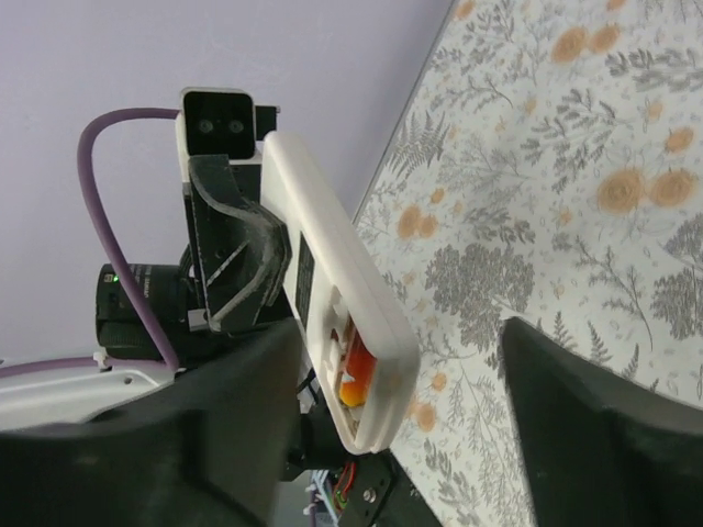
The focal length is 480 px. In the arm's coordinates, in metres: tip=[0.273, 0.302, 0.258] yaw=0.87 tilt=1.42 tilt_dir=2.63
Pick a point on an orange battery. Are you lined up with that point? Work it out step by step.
Orange battery: pixel (359, 359)
Spot straight below the gripper: (401, 327)
Gap right in the image ≈ -0.005 m
Gap up in the image ≈ -0.012 m
Image right, in the arm's axes = (cos(yaw), sin(yaw)) = (cos(0.87), sin(0.87)) = (0.645, 0.764)
Image up, in the arm's axes = (-sin(yaw), cos(yaw)) = (-0.764, 0.645)
Move = gap right · image right + gap up · image up = -0.005 · (0.645, 0.764) + (-0.012) · (-0.764, 0.645) = (0.006, -0.012) m
Goal = tip + move = (0.273, 0.302) + (0.006, -0.012) = (0.279, 0.290) m
Length of the move = √(0.006² + (-0.012)²) = 0.013 m
Lined up (within 0.02 m)? 0.013 < 0.02, so yes
